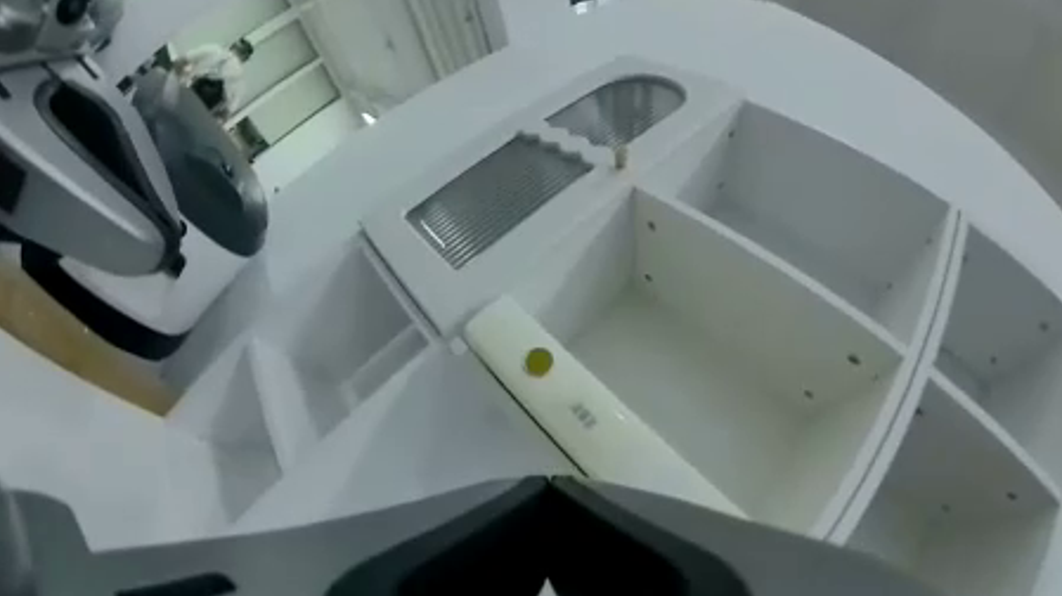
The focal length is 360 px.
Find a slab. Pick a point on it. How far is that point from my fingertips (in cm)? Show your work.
Where the fingertips would meet: at (522, 473), depth ≈ 10.7 cm
Slab: at (561, 398), depth ≈ 30.0 cm
Forward = object depth - fingertip depth = 30.0 - 10.7 = 19.3 cm
Right of the fingertips ≈ 2.1 cm
Down from the fingertips ≈ 2.6 cm
Distance = √(forward² + right² + down²) = √(19.3² + 2.1² + 2.6²) = 19.6 cm
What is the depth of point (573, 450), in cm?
27.7
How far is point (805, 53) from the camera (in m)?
1.069
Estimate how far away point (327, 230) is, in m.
1.024
